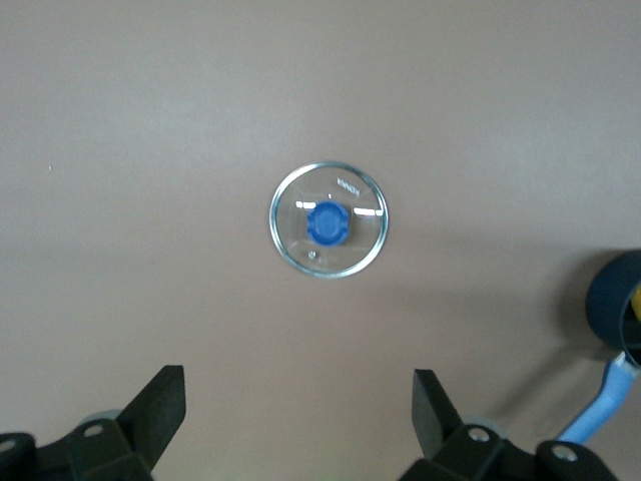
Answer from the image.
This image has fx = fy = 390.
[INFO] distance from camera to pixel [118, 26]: 54.0cm
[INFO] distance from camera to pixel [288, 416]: 63.1cm
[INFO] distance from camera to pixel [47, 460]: 10.0cm
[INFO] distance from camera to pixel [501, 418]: 61.7cm
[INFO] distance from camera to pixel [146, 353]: 62.2cm
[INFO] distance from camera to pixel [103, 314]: 61.4cm
